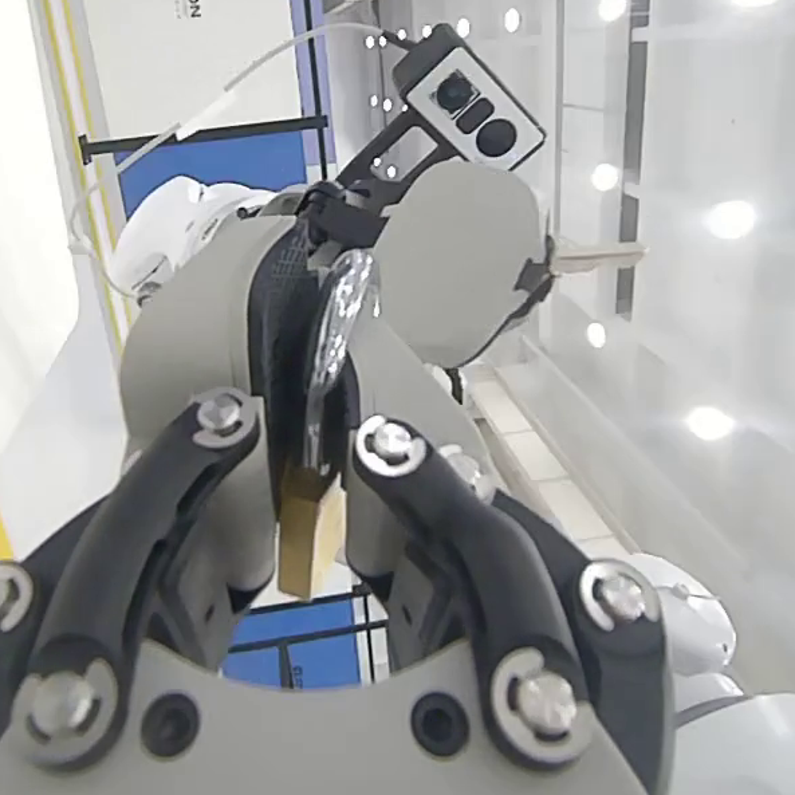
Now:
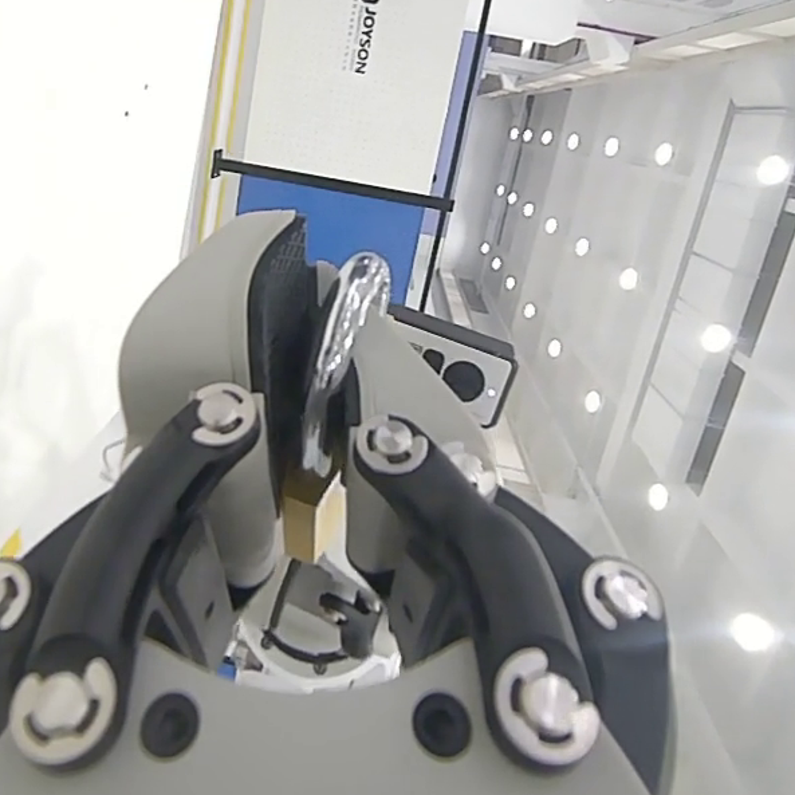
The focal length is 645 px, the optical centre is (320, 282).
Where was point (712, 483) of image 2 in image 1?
[638, 307]
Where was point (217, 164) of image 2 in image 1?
[85, 148]
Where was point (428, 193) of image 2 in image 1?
[299, 116]
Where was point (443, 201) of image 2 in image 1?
[316, 119]
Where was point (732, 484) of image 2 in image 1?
[655, 302]
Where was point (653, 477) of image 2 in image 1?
[587, 319]
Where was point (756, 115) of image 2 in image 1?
out of view
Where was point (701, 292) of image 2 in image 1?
[581, 139]
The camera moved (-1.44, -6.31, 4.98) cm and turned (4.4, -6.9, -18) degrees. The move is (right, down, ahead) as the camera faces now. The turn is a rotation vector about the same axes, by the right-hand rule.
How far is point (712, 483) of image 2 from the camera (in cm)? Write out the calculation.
Match in image 1: (638, 307)
Lens distortion: too large to triangulate
Estimated depth ≈ 469.5 cm
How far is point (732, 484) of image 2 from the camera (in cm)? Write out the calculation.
Match in image 1: (655, 302)
Lens distortion: too large to triangulate
Estimated depth ≈ 452.6 cm
